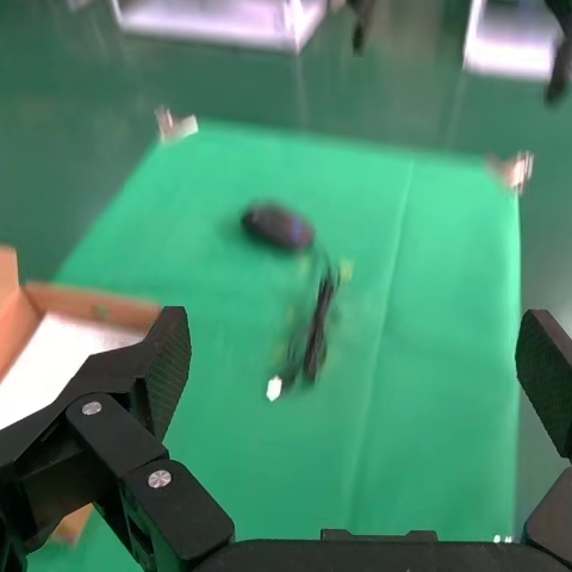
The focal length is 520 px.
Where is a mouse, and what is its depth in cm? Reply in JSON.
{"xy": [269, 221], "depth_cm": 62.5}
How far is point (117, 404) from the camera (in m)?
0.107
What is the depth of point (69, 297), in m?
0.563
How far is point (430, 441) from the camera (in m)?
0.486
